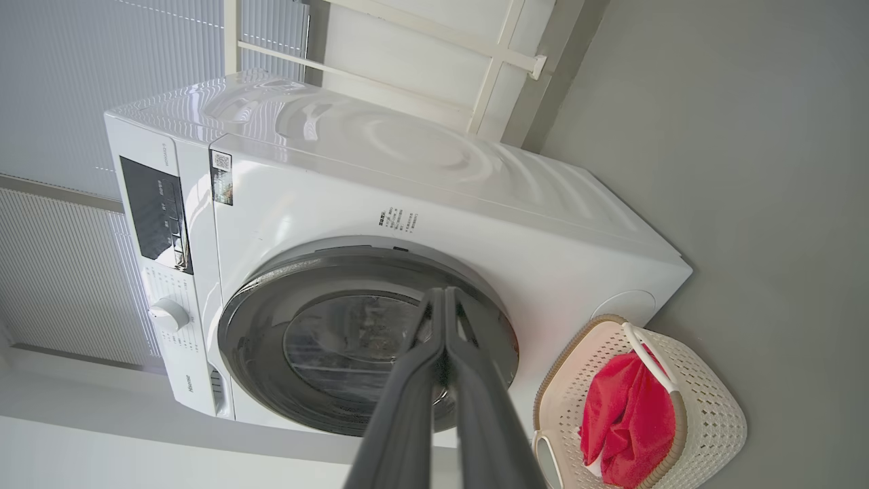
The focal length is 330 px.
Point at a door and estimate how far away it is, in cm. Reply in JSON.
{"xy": [259, 326], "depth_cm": 51.1}
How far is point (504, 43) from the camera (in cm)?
116.5
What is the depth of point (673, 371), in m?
0.402
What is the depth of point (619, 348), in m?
0.567
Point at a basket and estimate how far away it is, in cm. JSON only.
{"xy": [719, 421], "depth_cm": 38.2}
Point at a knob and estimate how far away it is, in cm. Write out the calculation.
Pixel: (168, 315)
Endpoints: (157, 301), (178, 330)
Span in the image = √((178 − 157)² + (330 − 301)²) = 36 px
True span ≈ 5.5 cm
Distance from the camera = focal length × true span ÷ span in the image = 330 × 5.5 ÷ 36 = 50.4 cm
